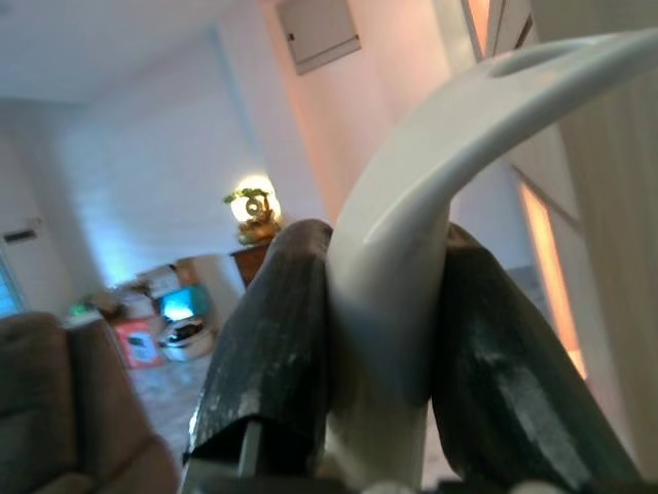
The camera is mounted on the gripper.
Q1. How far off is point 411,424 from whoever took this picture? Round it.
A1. ~8cm.

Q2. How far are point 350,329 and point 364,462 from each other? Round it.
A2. ~3cm.

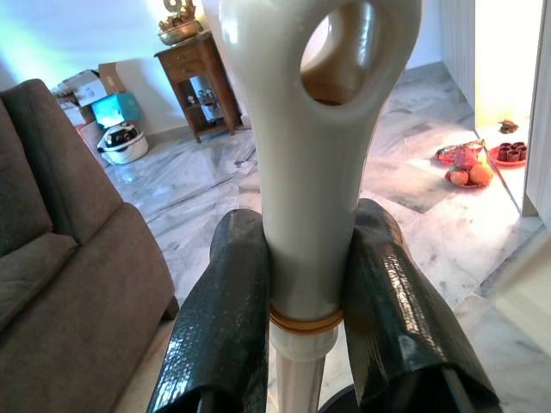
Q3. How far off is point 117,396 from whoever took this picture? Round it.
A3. ~91cm.

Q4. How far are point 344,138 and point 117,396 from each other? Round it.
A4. ~108cm.

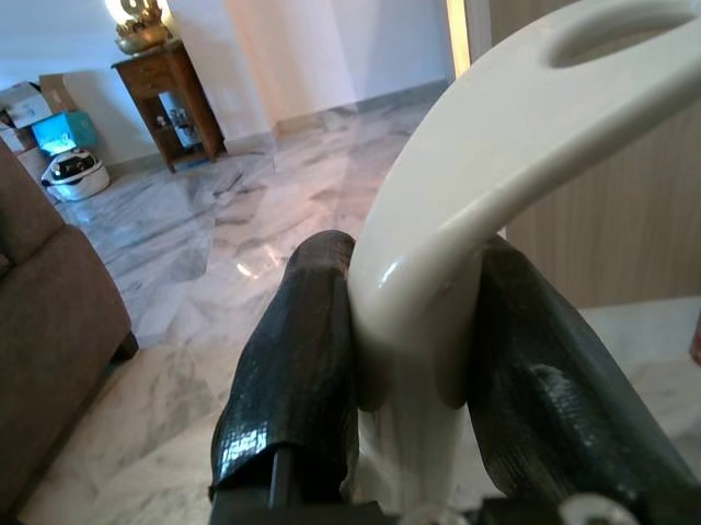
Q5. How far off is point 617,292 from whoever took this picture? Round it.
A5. ~100cm.

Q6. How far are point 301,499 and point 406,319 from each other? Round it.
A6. ~4cm.

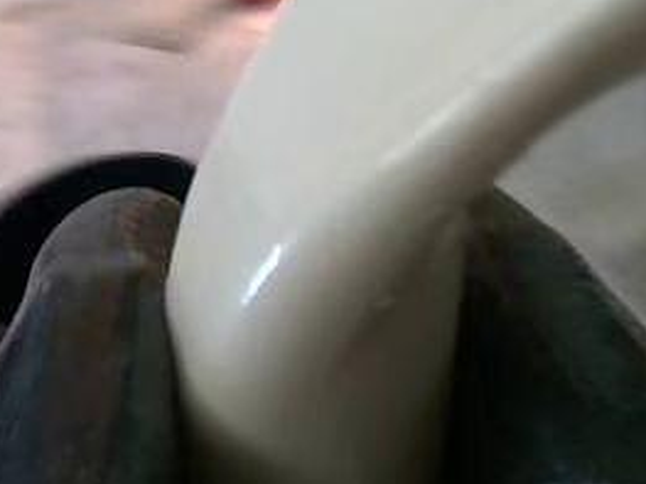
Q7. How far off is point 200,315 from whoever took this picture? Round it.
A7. ~6cm.

